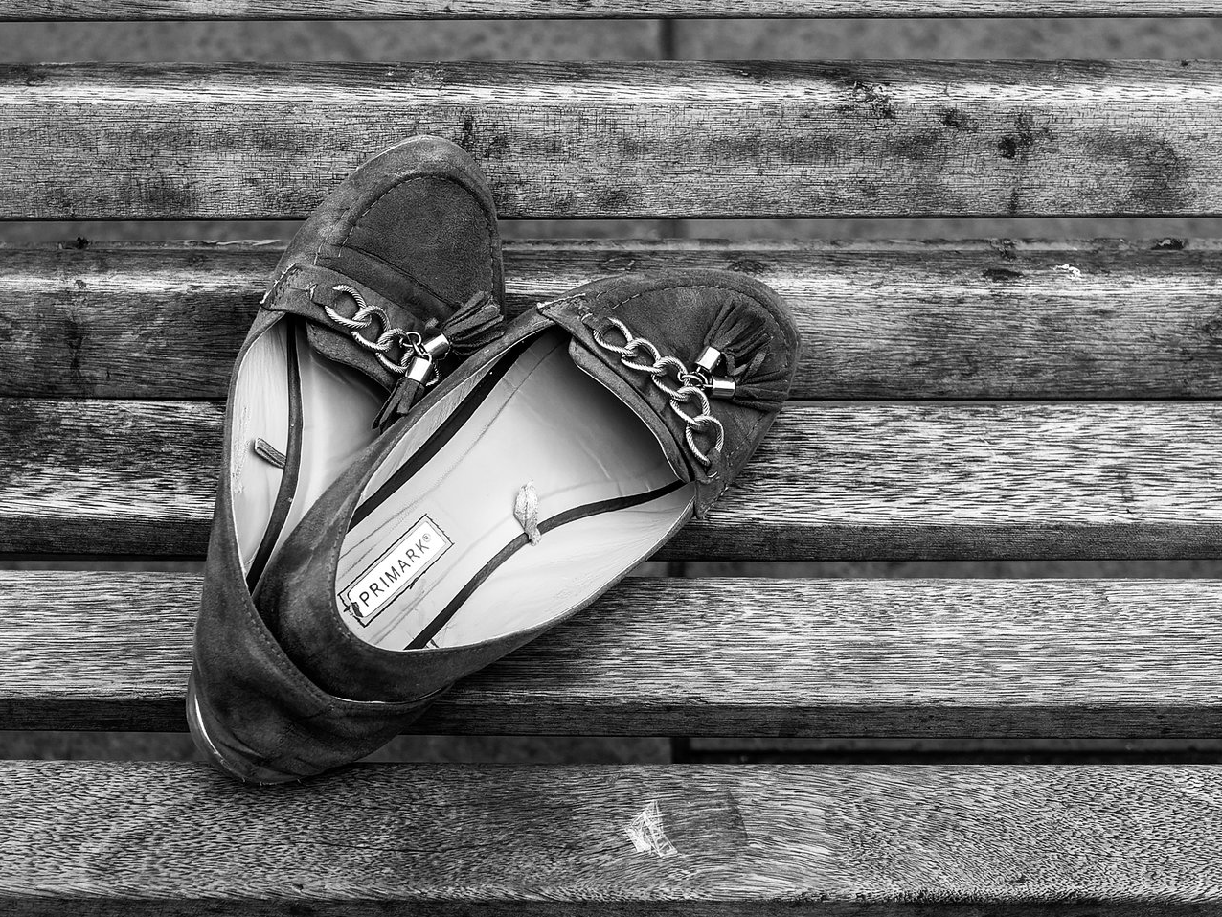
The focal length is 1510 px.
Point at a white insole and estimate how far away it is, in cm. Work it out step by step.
Position in the image: (483, 529)
Endpoints: (348, 628), (639, 419)
Size in the image = √((639 - 348)² + (628 - 419)²) = 358 px
Actual size ≈ 13.2 cm
Depth = focal length × actual size / size in the image = 1510 × 13.2 / 358 = 55.7 cm
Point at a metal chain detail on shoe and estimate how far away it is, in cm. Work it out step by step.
Position in the image: (676, 393)
Endpoints: (608, 319), (720, 454)
Size in the image = √((720 - 608)² + (454 - 319)²) = 175 px
Actual size ≈ 6.3 cm
Depth = focal length × actual size / size in the image = 1510 × 6.3 / 175 = 54.4 cm
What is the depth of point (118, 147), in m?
0.578
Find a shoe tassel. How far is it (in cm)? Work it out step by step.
Position in the image: (437, 347)
Endpoints: (375, 417), (493, 301)
Size in the image = √((493 - 375)² + (417 - 301)²) = 165 px
Actual size ≈ 6.0 cm
Depth = focal length × actual size / size in the image = 1510 × 6.0 / 165 = 54.9 cm
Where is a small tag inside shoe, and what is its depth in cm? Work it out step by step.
Position in the image: (396, 570)
Endpoints: (350, 612), (439, 529)
Size in the image = √((439 - 350)² + (612 - 529)²) = 122 px
Actual size ≈ 4.3 cm
Depth = focal length × actual size / size in the image = 1510 × 4.3 / 122 = 53.2 cm
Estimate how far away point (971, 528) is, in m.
0.558
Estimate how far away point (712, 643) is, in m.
0.542
